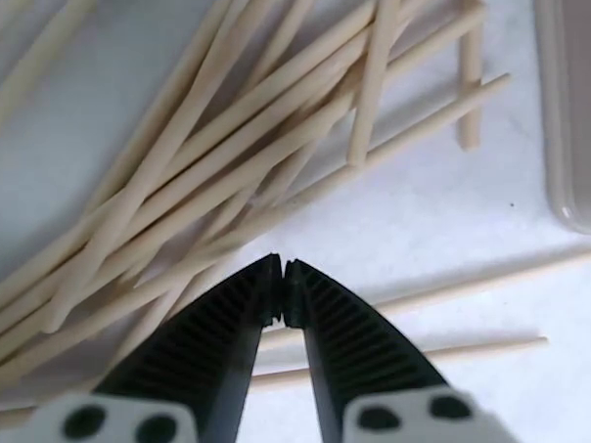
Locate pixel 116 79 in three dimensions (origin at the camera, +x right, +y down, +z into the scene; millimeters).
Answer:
(-51, -40, 127)

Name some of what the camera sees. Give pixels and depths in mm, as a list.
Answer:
- chopsticks [232,148]: 130 mm

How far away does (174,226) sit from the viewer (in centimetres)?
13.1

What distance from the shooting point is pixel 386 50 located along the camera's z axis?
0.415 ft

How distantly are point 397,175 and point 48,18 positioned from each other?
0.111 metres

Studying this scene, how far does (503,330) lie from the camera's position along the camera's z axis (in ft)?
0.531

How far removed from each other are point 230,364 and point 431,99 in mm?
103

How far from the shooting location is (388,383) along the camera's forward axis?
8.5cm

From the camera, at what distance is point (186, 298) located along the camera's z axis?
14.1 cm

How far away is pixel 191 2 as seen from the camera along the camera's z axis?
0.126 meters

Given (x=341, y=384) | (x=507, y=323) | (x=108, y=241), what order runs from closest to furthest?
(x=341, y=384) < (x=108, y=241) < (x=507, y=323)

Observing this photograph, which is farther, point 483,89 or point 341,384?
point 483,89

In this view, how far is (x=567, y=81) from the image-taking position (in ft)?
0.458

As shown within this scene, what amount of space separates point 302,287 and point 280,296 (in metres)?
0.013

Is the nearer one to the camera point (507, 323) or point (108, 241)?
point (108, 241)

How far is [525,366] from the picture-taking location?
16.6cm

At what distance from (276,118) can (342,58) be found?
0.026 metres

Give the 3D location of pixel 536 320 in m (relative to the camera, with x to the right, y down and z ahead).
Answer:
(0.090, 0.037, 0.163)
